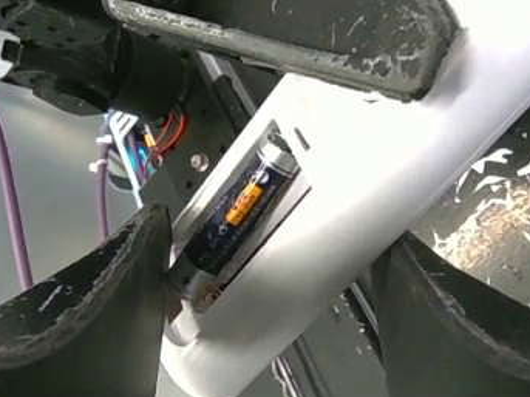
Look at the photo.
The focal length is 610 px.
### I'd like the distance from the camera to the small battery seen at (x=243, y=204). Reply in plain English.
Looking through the camera, the small battery seen at (x=243, y=204) is about 12.8 cm away.

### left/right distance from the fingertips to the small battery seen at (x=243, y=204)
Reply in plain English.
The TCP must translate sideways to align with the small battery seen at (x=243, y=204), by 0.7 cm left.

